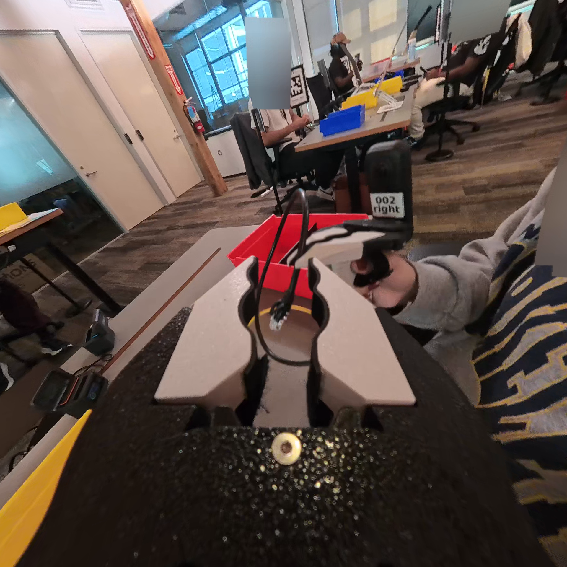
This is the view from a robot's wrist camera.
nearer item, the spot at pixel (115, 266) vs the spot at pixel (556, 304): spot at pixel (556, 304)
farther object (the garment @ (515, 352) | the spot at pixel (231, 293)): garment @ (515, 352)
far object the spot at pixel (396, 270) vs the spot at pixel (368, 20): spot at pixel (368, 20)
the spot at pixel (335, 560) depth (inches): 1.5
